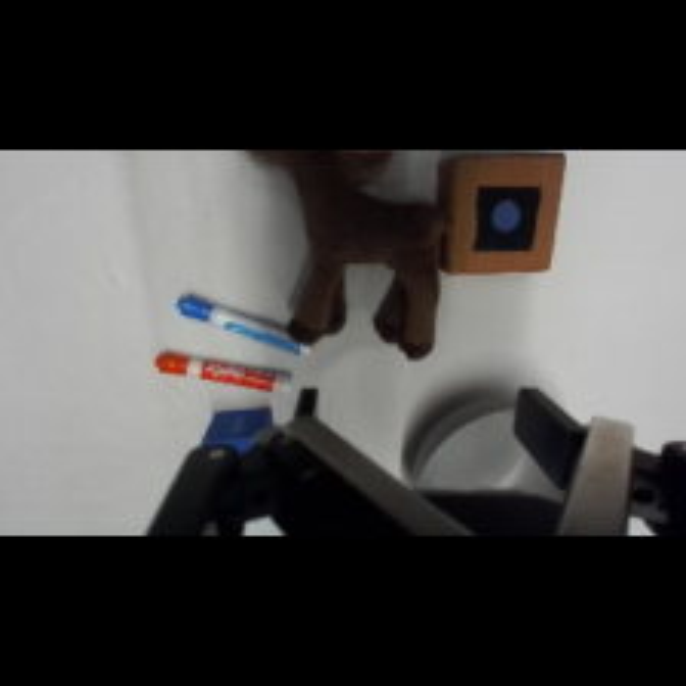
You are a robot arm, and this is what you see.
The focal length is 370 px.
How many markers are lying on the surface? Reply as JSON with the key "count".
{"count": 2}

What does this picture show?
A robot gripper is above a white surface holding a brown plush animal, a wooden block, some markers, a blue object and a round pale container.

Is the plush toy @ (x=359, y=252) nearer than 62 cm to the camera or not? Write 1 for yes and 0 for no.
1

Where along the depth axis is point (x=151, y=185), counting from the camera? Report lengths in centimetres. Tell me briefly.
Roughly 29.8 cm.

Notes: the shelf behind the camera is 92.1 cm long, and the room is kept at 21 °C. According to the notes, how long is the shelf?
92.1 cm

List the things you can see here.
Brown plush animal, wooden block, blue marker, red marker, blue object, round pale container, gripper

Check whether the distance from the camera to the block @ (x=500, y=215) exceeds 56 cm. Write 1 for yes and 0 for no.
0

